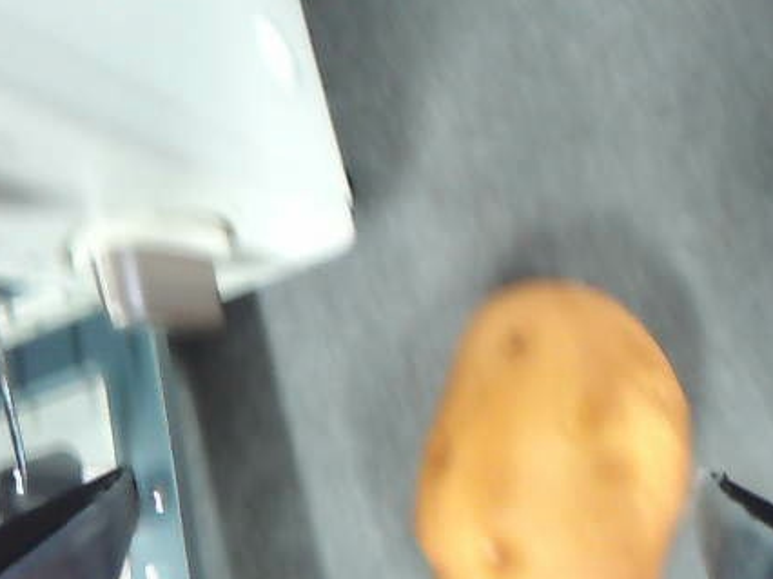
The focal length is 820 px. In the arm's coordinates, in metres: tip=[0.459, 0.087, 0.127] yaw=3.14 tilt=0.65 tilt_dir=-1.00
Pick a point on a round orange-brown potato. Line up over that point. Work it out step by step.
Round orange-brown potato: at (556, 471)
Going straight down, the gripper lands at: (522, 484)
Gap right in the image ≈ 0.008 m
Gap up in the image ≈ 0.003 m
Image right, in the arm's axes = (cos(yaw), sin(yaw)) = (cos(3.14), sin(3.14)) = (-1.000, 0.002)
Image up, in the arm's axes = (-sin(yaw), cos(yaw)) = (-0.002, -1.000)
Move = gap right · image right + gap up · image up = 0.008 · (-1.000, 0.002) + 0.003 · (-0.002, -1.000) = (-0.008, -0.003) m
Goal = tip + move = (0.459, 0.087) + (-0.008, -0.003) = (0.451, 0.084) m
Length of the move = √((-0.008)² + (-0.003)²) = 0.009 m
Lined up before the move (within 0.02 m)? 0.009 < 0.02, so yes
